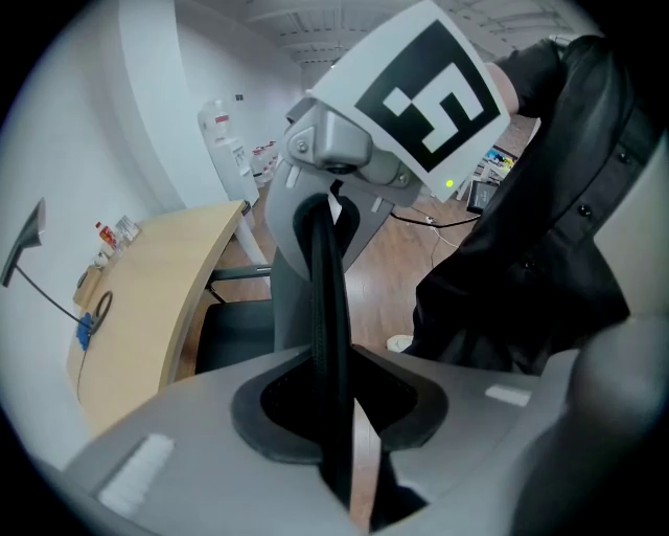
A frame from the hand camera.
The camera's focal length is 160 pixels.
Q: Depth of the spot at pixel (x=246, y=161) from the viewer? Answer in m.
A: 1.601m
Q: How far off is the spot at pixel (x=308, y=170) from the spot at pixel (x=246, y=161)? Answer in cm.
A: 225.5cm
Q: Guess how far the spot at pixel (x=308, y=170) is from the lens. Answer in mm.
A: 80mm
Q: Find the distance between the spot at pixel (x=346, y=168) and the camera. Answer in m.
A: 0.071m
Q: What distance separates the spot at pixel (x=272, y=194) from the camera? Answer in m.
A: 0.086m
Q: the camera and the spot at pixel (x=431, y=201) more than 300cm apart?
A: no
